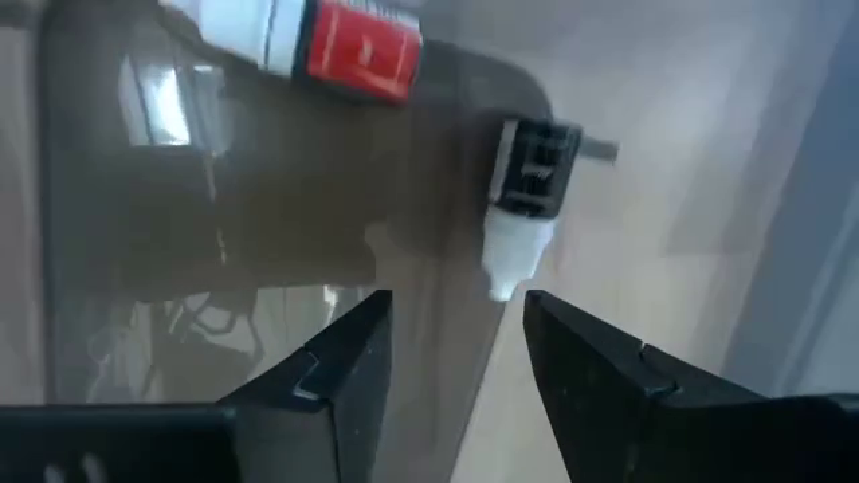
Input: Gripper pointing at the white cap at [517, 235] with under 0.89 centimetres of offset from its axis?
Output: No
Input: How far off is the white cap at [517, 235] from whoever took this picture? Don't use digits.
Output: Eleven centimetres
